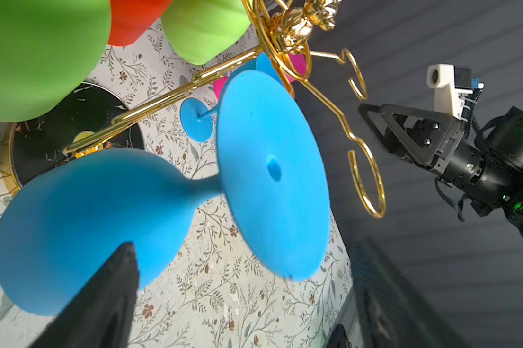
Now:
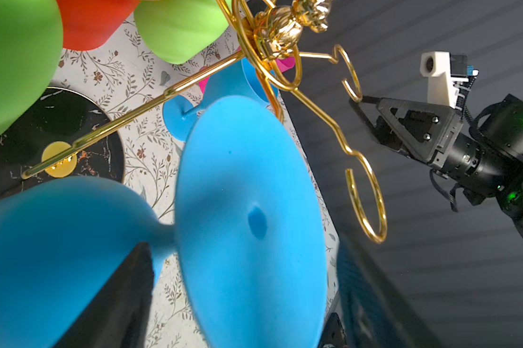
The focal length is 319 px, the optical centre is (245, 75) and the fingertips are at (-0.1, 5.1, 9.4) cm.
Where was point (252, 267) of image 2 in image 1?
[271, 200]
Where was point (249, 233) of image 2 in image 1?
[269, 176]
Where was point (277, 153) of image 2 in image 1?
[288, 119]
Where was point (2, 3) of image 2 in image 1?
out of view
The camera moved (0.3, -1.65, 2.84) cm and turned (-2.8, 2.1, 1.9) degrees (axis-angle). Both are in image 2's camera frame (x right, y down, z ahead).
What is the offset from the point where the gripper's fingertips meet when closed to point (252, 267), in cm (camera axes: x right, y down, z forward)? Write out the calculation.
Match in image 1: (271, 200)
Lens distortion: small
With the camera's turn undone = (271, 200) rotated by (2.8, -2.1, -1.9) degrees = (263, 181)
Disparity in y = 181 − 267 = -86 px
Pixels from centre = 181 − 75 = 106 px
Depth = (focal length × move down − pixels from centre × move ahead) / disparity = (319 × (-1.65) − 106 × 2.84) / (-86) = (-526.35 − 301.04) / (-86) = -827.39 / (-86) = 9.6 cm
Right of the camera ≈ 0.2 cm
Down from the camera ≈ 5.4 cm
Offset = (right, down, depth) − fingertips = (0.2, 5.4, 9.6) − (-0.1, 5.1, 9.4) = (0.3, 0.3, 0.2) cm
Between the fingers? yes
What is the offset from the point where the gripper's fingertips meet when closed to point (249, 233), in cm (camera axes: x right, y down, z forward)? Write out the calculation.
Match in image 1: (269, 176)
Lens distortion: small
With the camera's turn undone = (269, 176) rotated by (2.8, -2.1, -1.9) degrees = (260, 158)
Disparity in y = 158 − 233 = -75 px
Pixels from centre = 158 − 75 = 83 px
Depth = (focal length × move down − pixels from centre × move ahead) / disparity = (319 × (-1.65) − 83 × 2.84) / (-75) = (-526.35 − 235.72) / (-75) = -762.07 / (-75) = 10.2 cm
Right of the camera ≈ 0.2 cm
Down from the camera ≈ 4.7 cm
Offset = (right, down, depth) − fingertips = (0.2, 4.7, 10.2) − (-0.1, 5.1, 9.4) = (0.3, -0.4, 0.8) cm
Between the fingers? maybe
